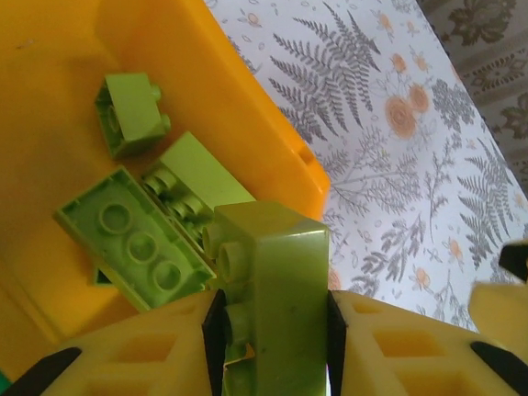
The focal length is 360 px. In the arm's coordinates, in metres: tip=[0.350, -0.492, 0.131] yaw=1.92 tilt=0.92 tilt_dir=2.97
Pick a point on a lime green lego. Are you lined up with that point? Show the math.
Lime green lego: at (269, 286)
Going straight down, the gripper lands at: (274, 306)
Offset right in the image: about -0.010 m
Offset up in the image: about 0.005 m
Image right, in the arm's axes = (cos(yaw), sin(yaw)) = (cos(1.92), sin(1.92)) = (-0.342, 0.940)
Image up, in the arm's axes = (-sin(yaw), cos(yaw)) = (-0.940, -0.342)
Move = offset right * image right + offset up * image up = -0.010 * (-0.342, 0.940) + 0.005 * (-0.940, -0.342) = (-0.001, -0.011) m
New position = tip + move = (0.350, -0.492) + (-0.001, -0.011) = (0.349, -0.503) m
Distance to move = sqrt((-0.001)^2 + (-0.011)^2) = 0.011 m
Lined up (within 0.02 m)? 0.011 < 0.02, so yes
